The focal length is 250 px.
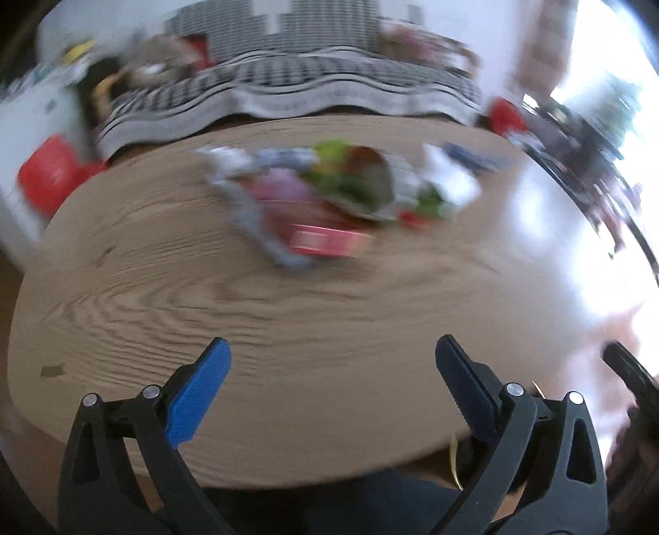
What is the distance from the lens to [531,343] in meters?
0.19

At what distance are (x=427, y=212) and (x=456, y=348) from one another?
0.713ft

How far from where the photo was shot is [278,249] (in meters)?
0.23

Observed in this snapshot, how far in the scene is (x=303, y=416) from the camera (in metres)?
0.16

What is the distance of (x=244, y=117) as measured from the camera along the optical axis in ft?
2.43

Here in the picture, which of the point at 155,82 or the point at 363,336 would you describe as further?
the point at 155,82

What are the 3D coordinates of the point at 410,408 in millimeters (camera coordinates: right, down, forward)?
(61, 108, 165)

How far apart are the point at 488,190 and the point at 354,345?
1.059ft

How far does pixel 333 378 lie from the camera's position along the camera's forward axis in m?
0.18

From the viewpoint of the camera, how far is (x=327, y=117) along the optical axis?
44.3cm

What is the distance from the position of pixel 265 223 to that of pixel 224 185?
11.3 centimetres

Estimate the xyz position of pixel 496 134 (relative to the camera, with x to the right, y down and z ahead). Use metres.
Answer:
(0.440, -0.351, 0.497)

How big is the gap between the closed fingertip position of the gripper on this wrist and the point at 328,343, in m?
0.07

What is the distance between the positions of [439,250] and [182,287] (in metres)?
0.27

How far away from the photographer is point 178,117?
0.66 meters

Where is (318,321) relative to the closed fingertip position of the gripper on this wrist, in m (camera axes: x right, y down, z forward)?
(-0.009, 0.010, 0.075)

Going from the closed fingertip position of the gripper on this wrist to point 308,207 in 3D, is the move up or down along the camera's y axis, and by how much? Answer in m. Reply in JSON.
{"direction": "up", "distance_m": 0.093}

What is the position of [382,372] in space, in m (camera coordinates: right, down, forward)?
(0.040, 0.082, 0.182)

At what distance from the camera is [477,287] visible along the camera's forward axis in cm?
23.0

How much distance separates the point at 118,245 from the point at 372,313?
12.69 inches

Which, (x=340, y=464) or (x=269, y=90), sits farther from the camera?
(x=269, y=90)

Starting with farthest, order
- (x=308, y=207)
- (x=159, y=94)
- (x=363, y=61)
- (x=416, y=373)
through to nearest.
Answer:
(x=363, y=61) → (x=159, y=94) → (x=308, y=207) → (x=416, y=373)

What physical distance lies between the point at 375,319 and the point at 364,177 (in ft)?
0.44

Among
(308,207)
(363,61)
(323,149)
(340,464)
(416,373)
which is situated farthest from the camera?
(363,61)

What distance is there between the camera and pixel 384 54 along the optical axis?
0.98 m

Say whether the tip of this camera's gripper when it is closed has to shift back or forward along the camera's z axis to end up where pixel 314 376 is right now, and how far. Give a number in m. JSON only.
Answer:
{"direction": "forward", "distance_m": 0.049}

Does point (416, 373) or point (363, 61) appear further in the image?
point (363, 61)
